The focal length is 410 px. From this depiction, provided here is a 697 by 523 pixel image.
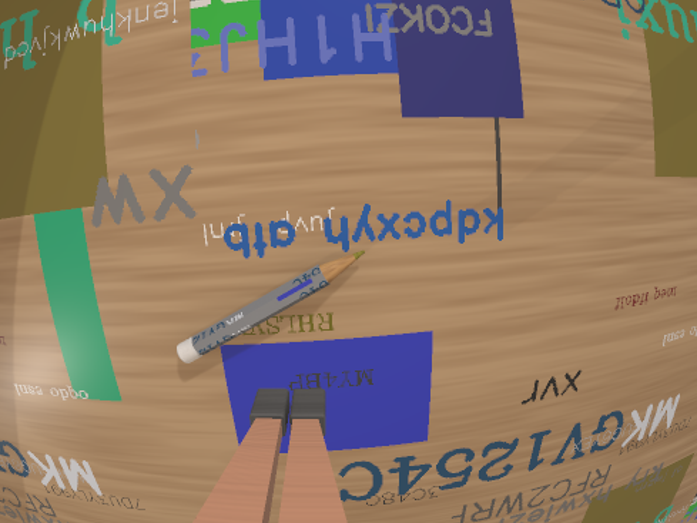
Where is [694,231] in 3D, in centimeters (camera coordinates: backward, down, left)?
(-17.1, -1.4, -19.1)

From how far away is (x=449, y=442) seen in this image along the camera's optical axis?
184mm

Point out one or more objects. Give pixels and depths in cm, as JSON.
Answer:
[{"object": "pencil", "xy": [264, 308], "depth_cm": 15.2}]

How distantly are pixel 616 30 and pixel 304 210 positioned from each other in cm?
16.8

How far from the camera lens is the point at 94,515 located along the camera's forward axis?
18.4 cm

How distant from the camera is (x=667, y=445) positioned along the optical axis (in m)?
0.207

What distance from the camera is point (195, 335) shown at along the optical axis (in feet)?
0.512

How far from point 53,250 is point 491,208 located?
0.612 ft

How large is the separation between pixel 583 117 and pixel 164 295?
0.635 feet

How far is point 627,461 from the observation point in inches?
8.06

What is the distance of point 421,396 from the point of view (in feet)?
0.577

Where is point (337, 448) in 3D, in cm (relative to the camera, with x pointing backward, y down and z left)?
(-17.9, 8.7, 0.4)

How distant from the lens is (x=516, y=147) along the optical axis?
0.505 feet

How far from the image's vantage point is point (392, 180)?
0.153 metres

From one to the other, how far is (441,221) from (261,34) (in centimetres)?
10.0
